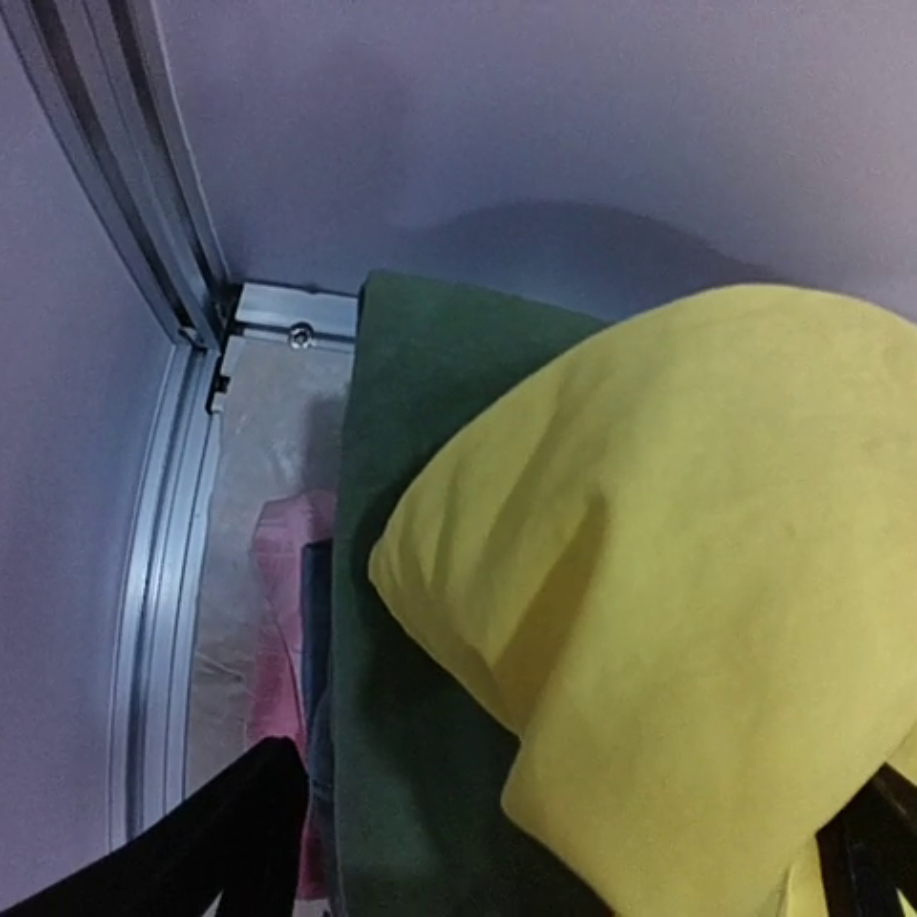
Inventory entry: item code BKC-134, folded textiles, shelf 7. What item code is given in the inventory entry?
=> The item code is BKC-134.
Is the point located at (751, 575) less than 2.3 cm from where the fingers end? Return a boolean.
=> false
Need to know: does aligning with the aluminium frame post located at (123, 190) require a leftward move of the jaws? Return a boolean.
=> true
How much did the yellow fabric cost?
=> Can't tell from the photo.
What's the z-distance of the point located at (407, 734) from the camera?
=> 14 cm
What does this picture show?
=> A piece of yellow fabric is held over a flat dark green cloth, with pink and dark blue fabric beside it, in a pale-walled enclosure with metal framing.
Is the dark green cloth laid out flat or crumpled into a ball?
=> The dark green cloth is laid out flat.
